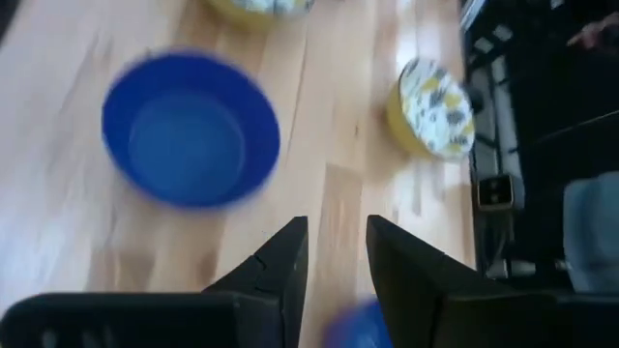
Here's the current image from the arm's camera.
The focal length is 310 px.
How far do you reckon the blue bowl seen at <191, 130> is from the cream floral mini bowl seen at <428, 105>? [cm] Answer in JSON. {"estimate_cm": 29.2}
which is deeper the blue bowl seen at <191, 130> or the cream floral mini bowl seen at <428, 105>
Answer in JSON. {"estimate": "cream floral mini bowl"}
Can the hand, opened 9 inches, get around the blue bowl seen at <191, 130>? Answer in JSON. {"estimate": true}
